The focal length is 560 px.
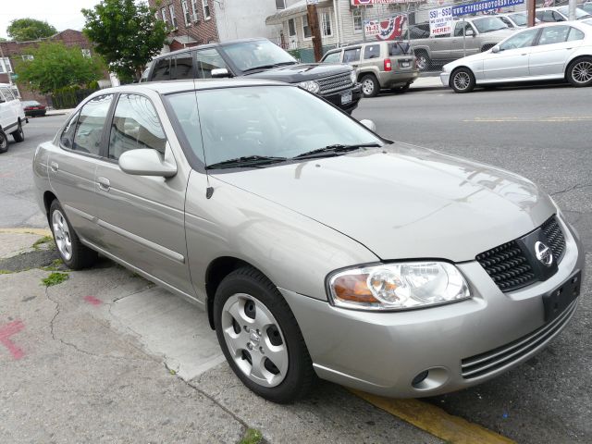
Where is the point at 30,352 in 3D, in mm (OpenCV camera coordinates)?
(-1708, 841, 3578)

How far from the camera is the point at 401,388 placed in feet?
7.49

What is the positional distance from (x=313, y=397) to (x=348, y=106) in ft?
28.4

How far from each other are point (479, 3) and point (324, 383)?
19243 mm

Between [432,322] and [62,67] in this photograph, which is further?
[62,67]

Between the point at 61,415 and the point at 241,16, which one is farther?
the point at 241,16

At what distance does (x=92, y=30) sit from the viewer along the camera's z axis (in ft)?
106

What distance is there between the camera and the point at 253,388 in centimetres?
288

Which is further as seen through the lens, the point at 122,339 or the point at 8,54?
the point at 8,54

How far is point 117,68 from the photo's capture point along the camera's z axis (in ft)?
111

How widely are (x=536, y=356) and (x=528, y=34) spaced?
1269 cm

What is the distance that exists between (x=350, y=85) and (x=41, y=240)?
21.2ft

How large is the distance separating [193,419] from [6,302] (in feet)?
8.27

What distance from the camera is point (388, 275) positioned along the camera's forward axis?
227cm

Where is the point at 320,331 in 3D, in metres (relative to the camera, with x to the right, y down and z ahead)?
(0.10, 0.47, 2.37)

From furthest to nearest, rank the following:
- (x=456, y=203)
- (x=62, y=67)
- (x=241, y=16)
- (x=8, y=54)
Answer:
1. (x=8, y=54)
2. (x=62, y=67)
3. (x=241, y=16)
4. (x=456, y=203)

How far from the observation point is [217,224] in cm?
281

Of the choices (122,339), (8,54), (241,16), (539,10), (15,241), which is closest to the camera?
(122,339)

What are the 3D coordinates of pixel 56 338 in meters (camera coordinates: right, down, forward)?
(-1.61, 0.78, 3.75)

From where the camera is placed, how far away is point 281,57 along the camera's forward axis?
11086 mm

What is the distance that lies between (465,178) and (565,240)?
1.92 feet

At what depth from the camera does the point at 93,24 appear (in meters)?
32.1

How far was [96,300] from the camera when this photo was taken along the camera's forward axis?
4348 millimetres
